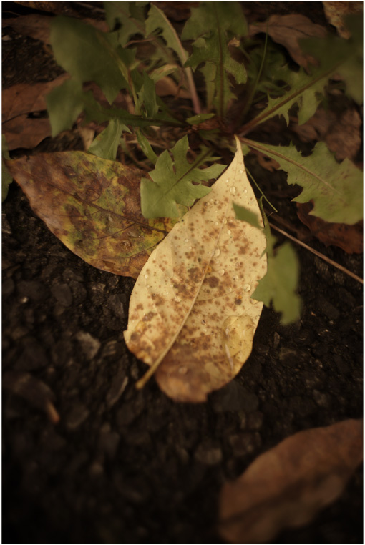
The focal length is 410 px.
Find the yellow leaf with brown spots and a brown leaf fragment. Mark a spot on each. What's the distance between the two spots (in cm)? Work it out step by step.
Yellow leaf with brown spots: at (202, 293), depth ≈ 13.2 cm
Brown leaf fragment: at (91, 207), depth ≈ 14.0 cm
Gap in the image plane ≈ 4.7 cm
Depth gap = 14.0 - 13.2 = 0.8 cm
Straight-line distance = √(gap in the image plane² + depth gap²) = √(4.7² + 0.8²) = 4.8 cm
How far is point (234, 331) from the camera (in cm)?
12.9
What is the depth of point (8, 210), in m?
0.140
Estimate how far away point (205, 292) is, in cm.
13.2
